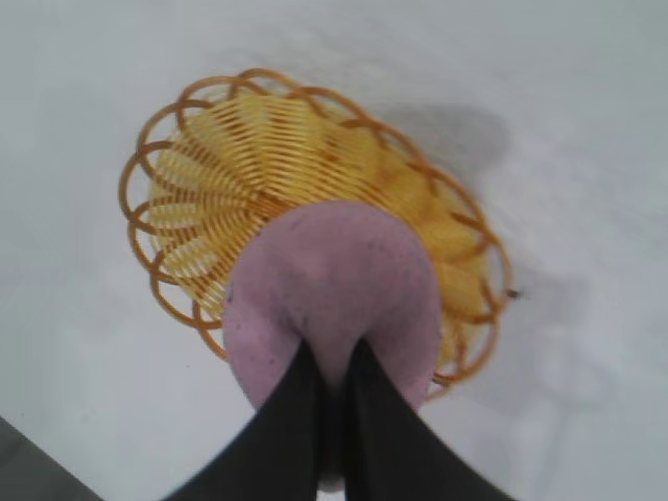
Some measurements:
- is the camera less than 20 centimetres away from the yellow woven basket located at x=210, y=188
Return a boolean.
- false
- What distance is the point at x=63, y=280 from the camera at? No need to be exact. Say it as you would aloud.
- thirty-one centimetres
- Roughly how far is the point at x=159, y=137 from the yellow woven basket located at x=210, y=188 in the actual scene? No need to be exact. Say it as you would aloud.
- five centimetres
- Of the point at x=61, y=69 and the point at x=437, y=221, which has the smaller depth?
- the point at x=437, y=221
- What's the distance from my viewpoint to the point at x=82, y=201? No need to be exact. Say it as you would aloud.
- thirty centimetres
